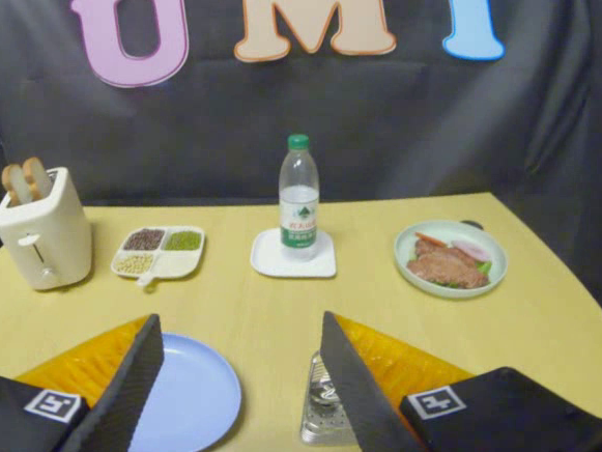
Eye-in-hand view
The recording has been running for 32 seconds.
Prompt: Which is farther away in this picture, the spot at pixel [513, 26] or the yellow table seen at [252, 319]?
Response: the spot at pixel [513, 26]

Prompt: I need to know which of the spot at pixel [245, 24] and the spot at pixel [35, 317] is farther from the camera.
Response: the spot at pixel [245, 24]

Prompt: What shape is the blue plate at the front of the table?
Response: Round

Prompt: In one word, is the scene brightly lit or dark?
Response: Bright

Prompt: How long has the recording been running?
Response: 32 seconds

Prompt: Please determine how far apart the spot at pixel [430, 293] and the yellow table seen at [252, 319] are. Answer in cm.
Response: around 26.7 centimeters

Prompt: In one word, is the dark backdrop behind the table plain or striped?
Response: Plain

